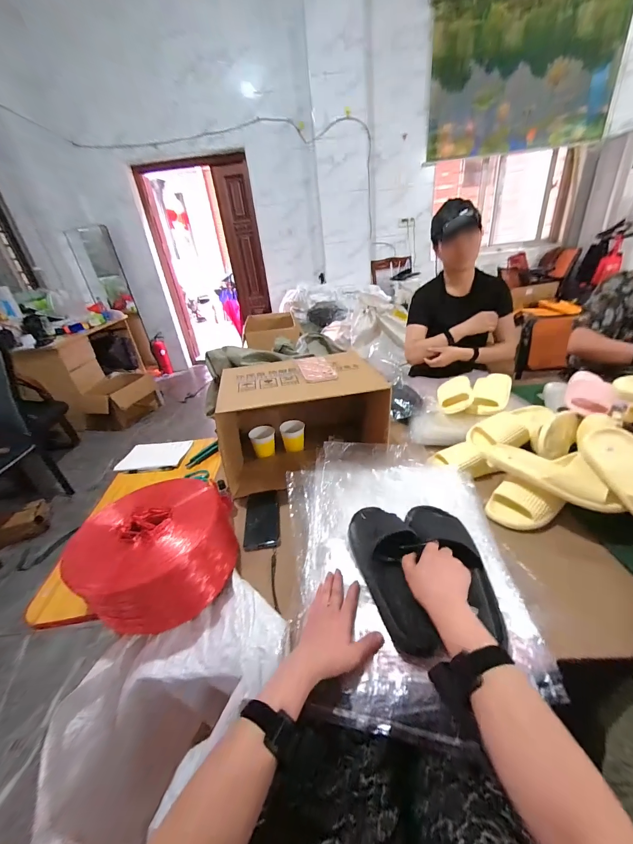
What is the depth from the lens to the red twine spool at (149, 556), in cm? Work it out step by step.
Edge pixels: (60, 556), (239, 555)
Real span parallel to the image plane ≈ 34.0 cm
Span in the image = √((239 - 60)² + (556 - 555)²) = 179 px
Focal length ≈ 320 px
Distance from the camera = focal length × real span / span in the image = 320 × 34.0 / 179 = 60.8 cm
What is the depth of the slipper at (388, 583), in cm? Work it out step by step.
Edge pixels: (366, 508), (435, 654)
Real span parallel to the image plane ≈ 27.1 cm
Span in the image = √((435 - 366)² + (654 - 508)²) = 161 px
Distance from the camera = focal length × real span / span in the image = 320 × 27.1 / 161 = 53.9 cm
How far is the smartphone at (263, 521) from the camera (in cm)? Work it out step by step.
Edge pixels: (261, 492), (261, 549)
Real span parallel to the image plane ≈ 13.0 cm
Span in the image = 549 - 492 = 57 px
Distance from the camera = focal length × real span / span in the image = 320 × 13.0 / 57 = 73.0 cm
